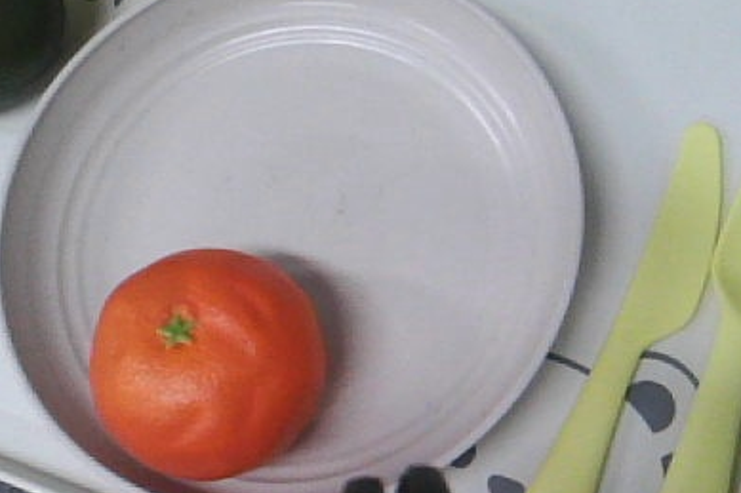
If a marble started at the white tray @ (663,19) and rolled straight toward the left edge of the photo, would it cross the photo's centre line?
yes

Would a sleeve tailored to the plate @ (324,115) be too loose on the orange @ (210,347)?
yes

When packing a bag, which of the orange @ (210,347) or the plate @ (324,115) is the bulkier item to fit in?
the plate

